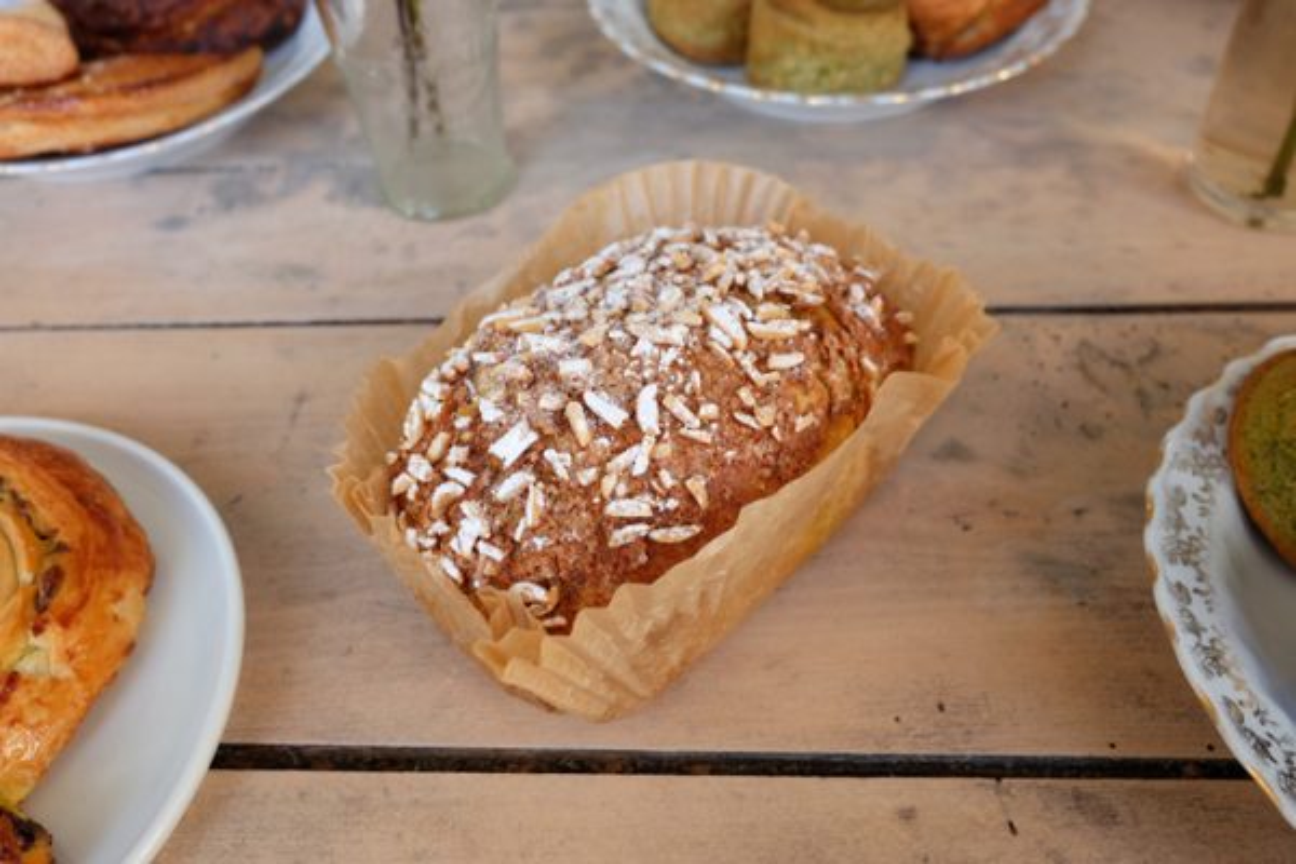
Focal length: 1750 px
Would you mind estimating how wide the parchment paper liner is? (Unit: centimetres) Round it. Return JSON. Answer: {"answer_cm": 10}
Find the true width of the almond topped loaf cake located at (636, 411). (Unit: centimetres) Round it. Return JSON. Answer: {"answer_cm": 7}
